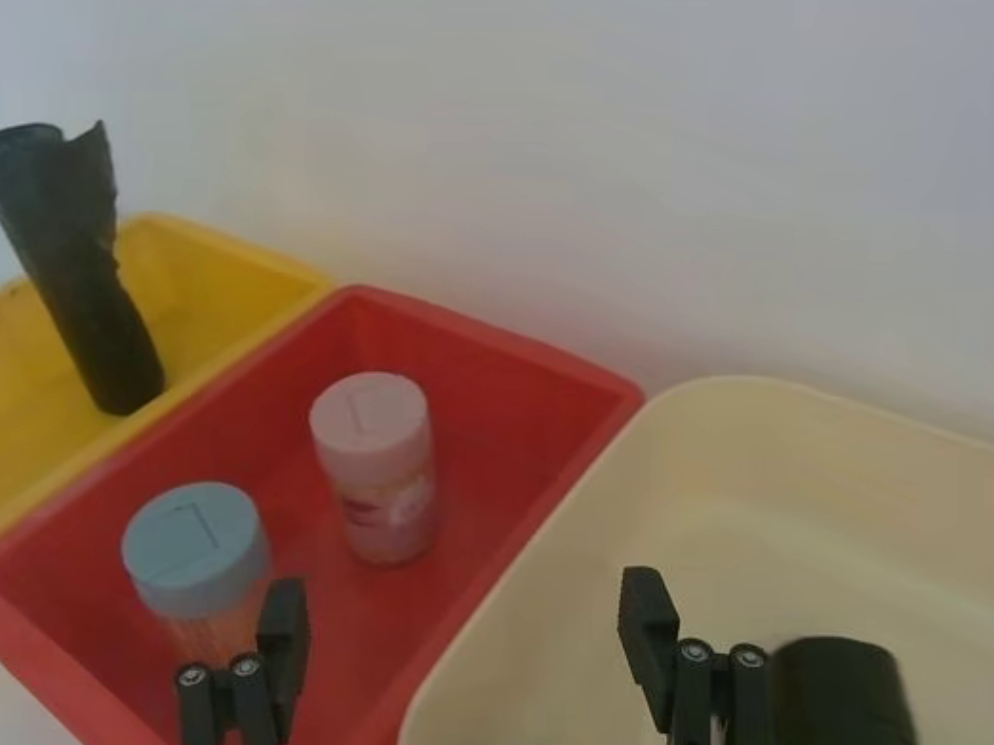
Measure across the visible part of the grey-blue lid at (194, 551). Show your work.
Real size ≈ 4.8 cm
Edges: (133, 582), (259, 519)
Size in pixels = √((259 - 133)² + (582 - 519)²) = 141 px
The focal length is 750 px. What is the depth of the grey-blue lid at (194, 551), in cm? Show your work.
Depth = focal length · real size / size in pixels = 750 · 4.8 / 141 = 25.5 cm
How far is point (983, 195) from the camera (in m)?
0.263
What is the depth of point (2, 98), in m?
0.641
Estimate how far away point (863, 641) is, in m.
0.309
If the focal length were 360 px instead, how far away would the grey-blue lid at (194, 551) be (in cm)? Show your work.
Depth = focal length · real size / size in pixels = 360 · 4.8 / 141 = 12.3 cm
